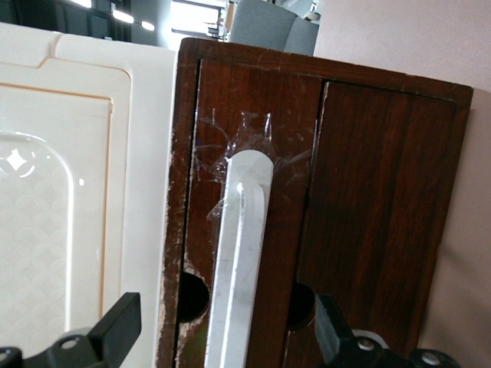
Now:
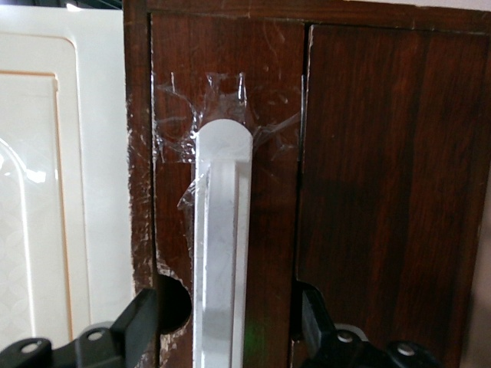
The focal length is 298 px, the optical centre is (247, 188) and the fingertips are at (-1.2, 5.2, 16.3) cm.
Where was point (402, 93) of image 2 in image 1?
[391, 140]
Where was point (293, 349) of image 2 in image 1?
[289, 338]
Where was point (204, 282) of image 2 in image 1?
[232, 281]
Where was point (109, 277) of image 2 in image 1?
[140, 273]
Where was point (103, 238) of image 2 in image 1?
[138, 239]
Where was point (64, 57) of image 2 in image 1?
[121, 85]
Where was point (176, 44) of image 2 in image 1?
[219, 85]
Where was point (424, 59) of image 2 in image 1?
[409, 116]
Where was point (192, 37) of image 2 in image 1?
[232, 81]
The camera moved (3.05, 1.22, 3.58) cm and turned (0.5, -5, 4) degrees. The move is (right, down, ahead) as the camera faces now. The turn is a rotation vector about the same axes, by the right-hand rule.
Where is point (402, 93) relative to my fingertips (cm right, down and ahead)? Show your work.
In image 1: (391, 140)
Lens distortion: small
Corrected for the turn = (391, 140) rotated by (-0.5, 5, -4) degrees = (420, 129)
Shift in y = 129 - 93 = 36 px
Pixels from centre = 129 - 188 = -59 px
Depth = (focal length * move down - pixels from centre * move ahead) / shift = (298 * 1.22 - (-59) * 3.58) / 36 = (363.56 - (-211.22)) / 36 = 574.78 / 36 = 16.0 cm
Right of the camera = (x - centre x) * depth / focal length = (402 - 247) * 16.0 / 298 = 8.3 cm
Down from the camera = (y - centre y) * depth / focal length = (93 - 188) * 16.0 / 298 = -5.1 cm
Offset = (right, down, depth) - fingertips = (8.3, -5.1, 16.0) - (-1.2, 5.2, 16.3) = (9.5, -10.3, -0.3) cm
Between the fingers? no
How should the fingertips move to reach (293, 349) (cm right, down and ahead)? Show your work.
In image 1: (289, 338)
Lens distortion: small
Corrected for the turn = (289, 338) rotated by (-0.5, 5, -4) degrees = (327, 340)
Shift in x = 327 - 293 = 34 px
Pixels from centre = 327 - 247 = 80 px
Depth = (focal length * move right - pixels from centre * move ahead) / shift = (298 * 3.05 - 80 * 3.58) / 34 = (908.9 - 286.4) / 34 = 622.5 / 34 = 18.3 cm
Right of the camera = (x - centre x) * depth / focal length = (293 - 247) * 18.3 / 298 = 2.8 cm
Down from the camera = (y - centre y) * depth / focal length = (349 - 188) * 18.3 / 298 = 9.9 cm
Offset = (right, down, depth) - fingertips = (2.8, 9.9, 18.3) - (-1.2, 5.2, 16.3) = (4.0, 4.7, 2.0) cm
Between the fingers? no
